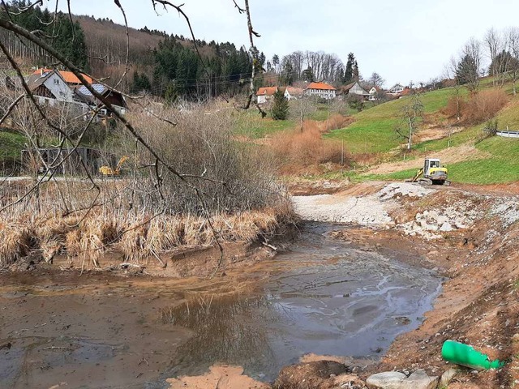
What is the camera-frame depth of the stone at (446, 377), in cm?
425.4
